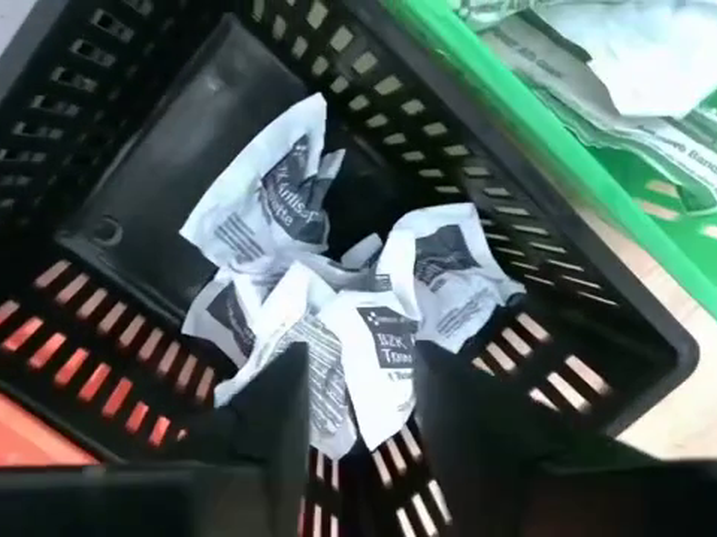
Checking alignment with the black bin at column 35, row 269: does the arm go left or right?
left
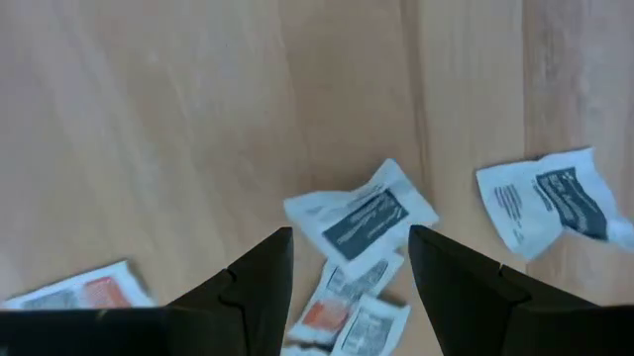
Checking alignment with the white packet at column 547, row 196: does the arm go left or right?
right
